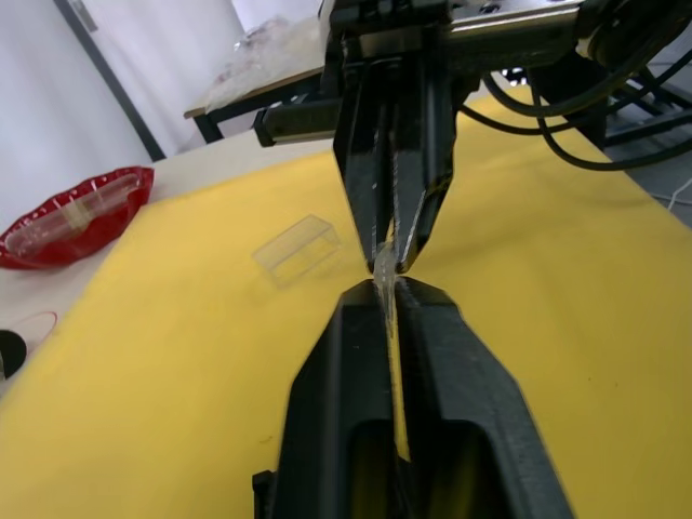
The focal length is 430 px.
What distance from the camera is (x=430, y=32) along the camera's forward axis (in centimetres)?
13.6

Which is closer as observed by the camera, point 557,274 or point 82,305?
point 557,274

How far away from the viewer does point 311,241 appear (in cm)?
35.9

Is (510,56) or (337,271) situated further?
(337,271)

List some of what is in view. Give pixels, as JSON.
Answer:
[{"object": "clear cover", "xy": [300, 248]}]

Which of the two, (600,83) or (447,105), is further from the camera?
(600,83)

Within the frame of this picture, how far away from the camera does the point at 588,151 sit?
33.0 cm

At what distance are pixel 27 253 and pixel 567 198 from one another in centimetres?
63.0

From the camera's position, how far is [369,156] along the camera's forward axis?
0.131 metres

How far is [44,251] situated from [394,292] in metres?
0.590

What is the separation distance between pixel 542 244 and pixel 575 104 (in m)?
0.095

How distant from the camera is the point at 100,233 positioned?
552 millimetres

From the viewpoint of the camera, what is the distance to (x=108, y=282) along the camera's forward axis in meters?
0.454

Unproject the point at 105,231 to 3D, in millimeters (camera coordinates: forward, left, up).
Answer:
(557, 315, 31)

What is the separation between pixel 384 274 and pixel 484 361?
0.036 m

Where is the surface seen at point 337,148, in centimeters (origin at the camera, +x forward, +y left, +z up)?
(13.7, 0.3, 3.4)

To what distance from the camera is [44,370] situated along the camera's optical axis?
36.4 centimetres

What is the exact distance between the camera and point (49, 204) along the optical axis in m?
0.659
